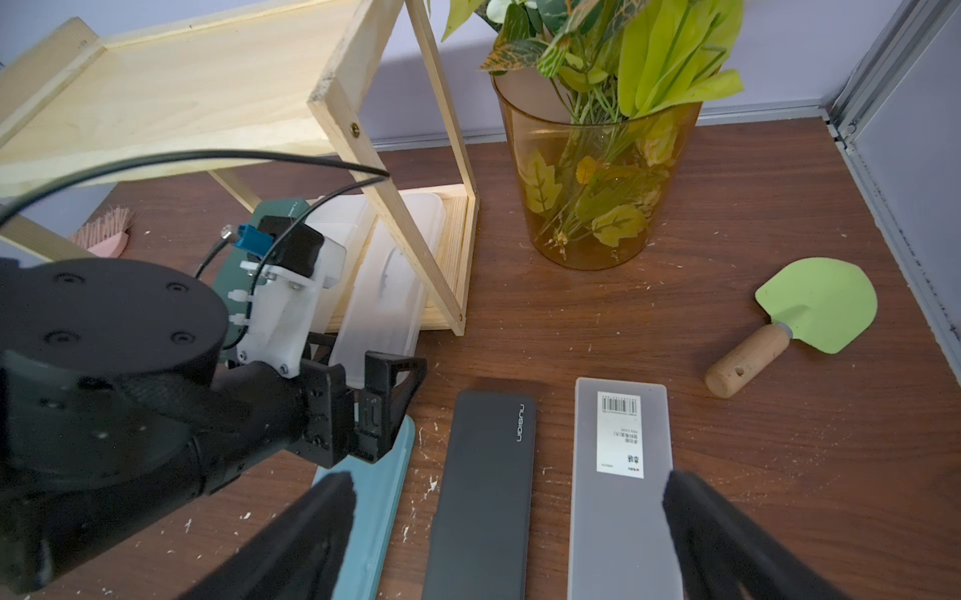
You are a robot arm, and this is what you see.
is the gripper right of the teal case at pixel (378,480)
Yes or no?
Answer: yes
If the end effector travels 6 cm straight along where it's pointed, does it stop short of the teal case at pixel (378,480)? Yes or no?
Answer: yes
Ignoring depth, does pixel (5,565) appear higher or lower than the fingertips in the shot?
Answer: lower
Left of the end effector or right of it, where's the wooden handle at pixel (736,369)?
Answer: right
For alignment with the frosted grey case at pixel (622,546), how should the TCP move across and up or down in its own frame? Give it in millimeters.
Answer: 86 right / 151 down
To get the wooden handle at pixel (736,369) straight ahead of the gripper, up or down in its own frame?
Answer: down
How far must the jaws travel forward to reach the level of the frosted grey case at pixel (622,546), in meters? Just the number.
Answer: 0.072
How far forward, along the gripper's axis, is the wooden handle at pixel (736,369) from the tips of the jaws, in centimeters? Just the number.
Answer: 14.9
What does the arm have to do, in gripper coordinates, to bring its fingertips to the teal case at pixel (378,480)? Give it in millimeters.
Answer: 97 left / 164 down / 127 forward
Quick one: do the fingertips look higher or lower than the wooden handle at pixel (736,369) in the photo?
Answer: lower
